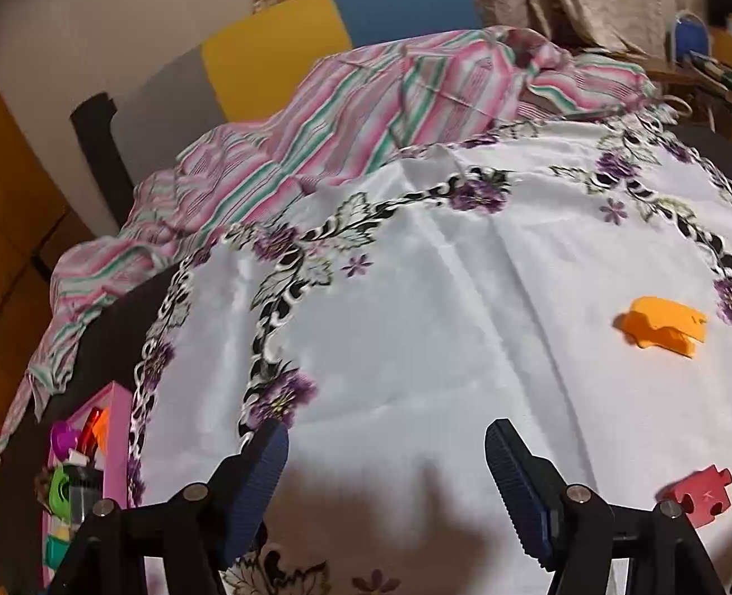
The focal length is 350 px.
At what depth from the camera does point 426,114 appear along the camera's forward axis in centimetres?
52.9

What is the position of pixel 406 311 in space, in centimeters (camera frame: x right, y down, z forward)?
(3.2, 1.1, 26.9)

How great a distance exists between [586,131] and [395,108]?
0.329 meters

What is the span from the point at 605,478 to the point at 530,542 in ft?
0.437

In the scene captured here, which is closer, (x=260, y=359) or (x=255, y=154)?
(x=260, y=359)

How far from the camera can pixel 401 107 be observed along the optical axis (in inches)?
21.66

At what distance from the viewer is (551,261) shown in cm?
25.9

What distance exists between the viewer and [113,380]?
35.4 cm

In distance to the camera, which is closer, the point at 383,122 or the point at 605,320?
the point at 605,320

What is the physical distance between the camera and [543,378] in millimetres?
196

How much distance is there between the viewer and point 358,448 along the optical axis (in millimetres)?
202

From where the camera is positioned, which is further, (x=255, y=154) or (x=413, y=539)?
(x=255, y=154)

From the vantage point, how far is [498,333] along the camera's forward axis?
0.230 metres

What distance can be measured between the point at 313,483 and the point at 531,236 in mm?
270

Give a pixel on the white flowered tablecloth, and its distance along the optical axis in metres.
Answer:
[443, 298], 0.267 metres

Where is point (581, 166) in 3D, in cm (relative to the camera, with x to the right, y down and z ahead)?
(25.7, -16.8, 33.9)

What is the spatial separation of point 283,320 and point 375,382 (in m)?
0.112

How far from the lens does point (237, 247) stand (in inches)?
16.33
